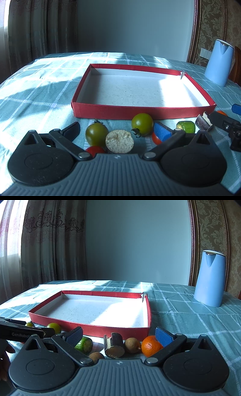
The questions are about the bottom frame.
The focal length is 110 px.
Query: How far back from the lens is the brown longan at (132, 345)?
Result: 7.0 inches
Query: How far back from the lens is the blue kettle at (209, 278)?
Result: 13.6 inches
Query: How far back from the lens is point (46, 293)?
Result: 18.8 inches
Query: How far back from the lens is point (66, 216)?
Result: 36.5 inches
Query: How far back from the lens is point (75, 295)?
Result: 15.9 inches
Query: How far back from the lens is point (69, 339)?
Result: 3.5 inches
